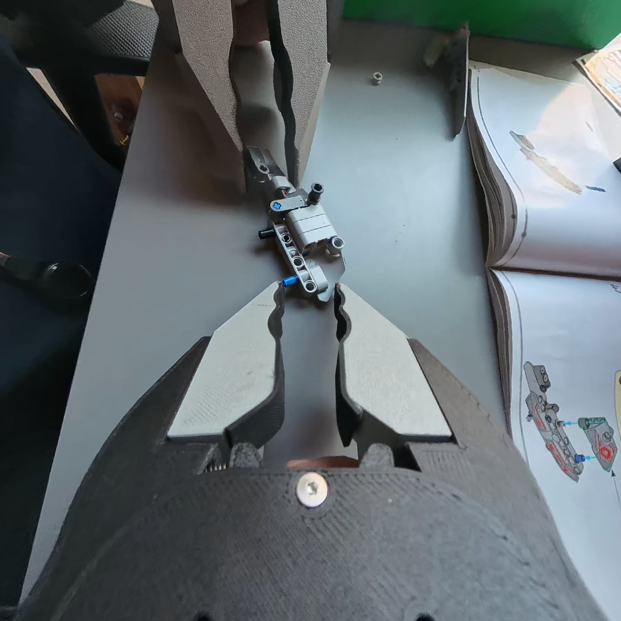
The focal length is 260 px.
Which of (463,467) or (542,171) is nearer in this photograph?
(463,467)

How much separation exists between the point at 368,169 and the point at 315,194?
0.208 ft

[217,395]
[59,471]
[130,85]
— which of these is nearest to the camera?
[217,395]

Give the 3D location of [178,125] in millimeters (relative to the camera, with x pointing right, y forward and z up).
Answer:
(-87, 172, 122)

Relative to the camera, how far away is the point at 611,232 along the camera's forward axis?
0.165m

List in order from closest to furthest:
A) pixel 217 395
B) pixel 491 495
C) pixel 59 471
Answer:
pixel 491 495 → pixel 217 395 → pixel 59 471

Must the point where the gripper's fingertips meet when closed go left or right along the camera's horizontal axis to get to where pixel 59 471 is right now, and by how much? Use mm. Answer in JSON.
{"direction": "left", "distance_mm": 114}

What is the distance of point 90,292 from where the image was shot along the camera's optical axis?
0.208m

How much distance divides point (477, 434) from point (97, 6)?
1.558ft

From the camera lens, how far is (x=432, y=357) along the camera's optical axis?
87mm

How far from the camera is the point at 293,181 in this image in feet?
0.532

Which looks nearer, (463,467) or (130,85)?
(463,467)

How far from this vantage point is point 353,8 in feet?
0.699

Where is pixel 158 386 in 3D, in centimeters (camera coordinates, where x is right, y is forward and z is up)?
(-4.4, 7.5, -2.2)

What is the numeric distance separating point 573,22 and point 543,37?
2.0cm

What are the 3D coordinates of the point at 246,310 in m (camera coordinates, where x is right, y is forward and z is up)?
(-0.027, 0.109, 0.000)

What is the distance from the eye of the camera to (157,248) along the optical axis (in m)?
0.151

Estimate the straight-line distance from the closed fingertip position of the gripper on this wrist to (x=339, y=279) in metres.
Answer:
0.021

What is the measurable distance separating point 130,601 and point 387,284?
0.521ft

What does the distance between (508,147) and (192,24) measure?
212 millimetres

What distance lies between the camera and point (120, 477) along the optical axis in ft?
0.180

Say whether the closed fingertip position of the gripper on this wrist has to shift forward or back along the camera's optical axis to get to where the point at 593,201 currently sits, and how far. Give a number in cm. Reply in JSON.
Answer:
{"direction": "forward", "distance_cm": 2.2}

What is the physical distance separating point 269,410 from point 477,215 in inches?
7.87

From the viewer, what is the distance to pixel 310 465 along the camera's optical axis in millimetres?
133

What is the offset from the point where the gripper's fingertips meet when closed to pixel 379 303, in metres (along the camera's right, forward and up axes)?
(0.043, 0.008, -0.010)

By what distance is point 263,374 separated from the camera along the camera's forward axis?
0.260 ft
